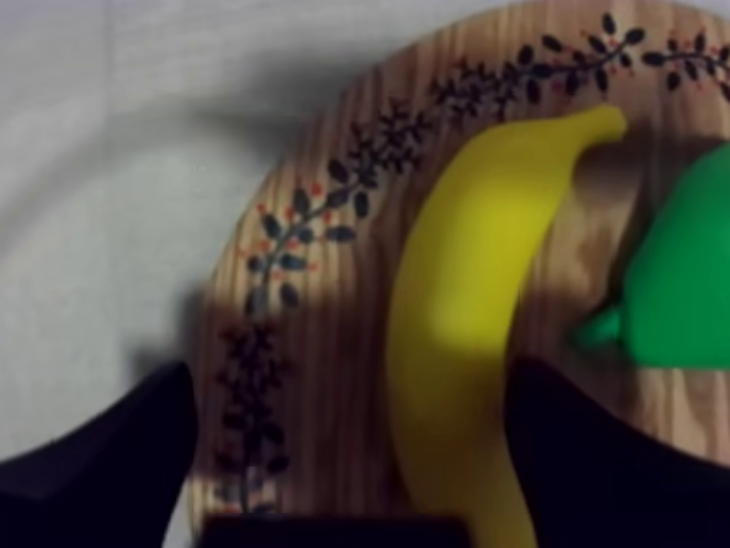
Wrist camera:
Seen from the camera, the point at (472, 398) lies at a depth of 5.2 in.
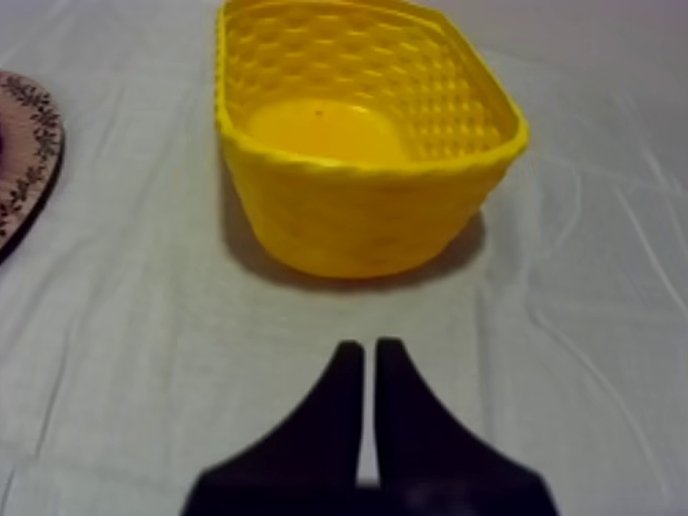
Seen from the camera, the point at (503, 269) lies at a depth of 13.8 in.
